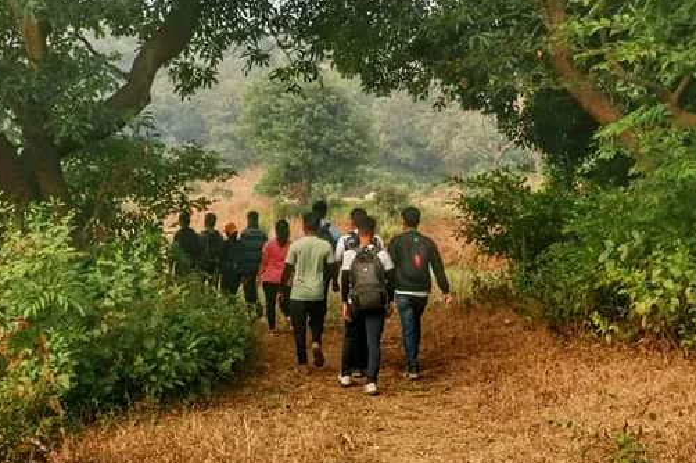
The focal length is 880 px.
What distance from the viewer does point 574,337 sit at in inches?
397

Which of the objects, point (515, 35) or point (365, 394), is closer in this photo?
point (365, 394)

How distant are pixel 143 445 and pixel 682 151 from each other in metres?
5.68

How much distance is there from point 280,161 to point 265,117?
3570 mm

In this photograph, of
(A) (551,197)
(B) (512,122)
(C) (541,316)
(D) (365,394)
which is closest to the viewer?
(D) (365,394)

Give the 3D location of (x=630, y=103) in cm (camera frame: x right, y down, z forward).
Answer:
(375, -171, 1176)

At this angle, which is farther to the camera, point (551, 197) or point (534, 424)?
point (551, 197)

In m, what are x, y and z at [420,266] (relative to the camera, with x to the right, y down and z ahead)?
(0.74, 0.36, 8.92)

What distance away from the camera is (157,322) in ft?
26.9

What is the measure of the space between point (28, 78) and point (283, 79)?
5329mm

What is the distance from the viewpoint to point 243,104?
164ft

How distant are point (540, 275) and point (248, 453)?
233 inches

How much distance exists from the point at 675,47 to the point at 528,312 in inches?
170

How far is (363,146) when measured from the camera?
46168 millimetres

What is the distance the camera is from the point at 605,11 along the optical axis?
33.2 feet

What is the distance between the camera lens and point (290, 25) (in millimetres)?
13209

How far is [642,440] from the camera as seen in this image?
6466mm

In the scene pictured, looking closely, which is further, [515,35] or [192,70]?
[192,70]

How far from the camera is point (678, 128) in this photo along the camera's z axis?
372 inches

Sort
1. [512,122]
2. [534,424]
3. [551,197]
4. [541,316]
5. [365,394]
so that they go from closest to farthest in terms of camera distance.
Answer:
1. [534,424]
2. [365,394]
3. [541,316]
4. [551,197]
5. [512,122]

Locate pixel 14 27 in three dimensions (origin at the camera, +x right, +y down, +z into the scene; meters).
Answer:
(-4.31, -2.64, 11.18)

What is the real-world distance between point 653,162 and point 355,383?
13.1 ft

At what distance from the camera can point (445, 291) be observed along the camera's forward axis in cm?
891
